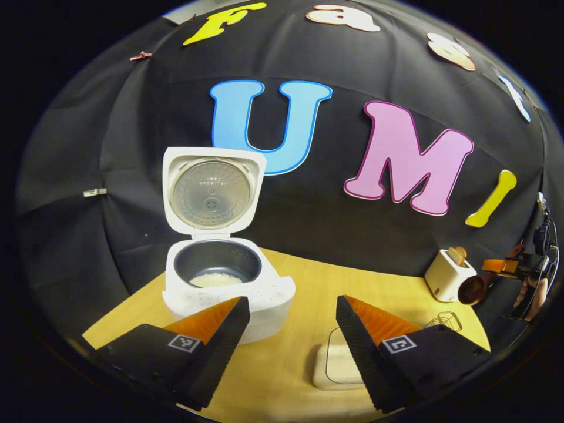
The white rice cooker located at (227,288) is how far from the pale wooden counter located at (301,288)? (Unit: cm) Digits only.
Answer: 32.8
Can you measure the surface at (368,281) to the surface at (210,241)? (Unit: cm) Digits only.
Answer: 54.6
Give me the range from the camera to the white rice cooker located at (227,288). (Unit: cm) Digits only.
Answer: 26.4
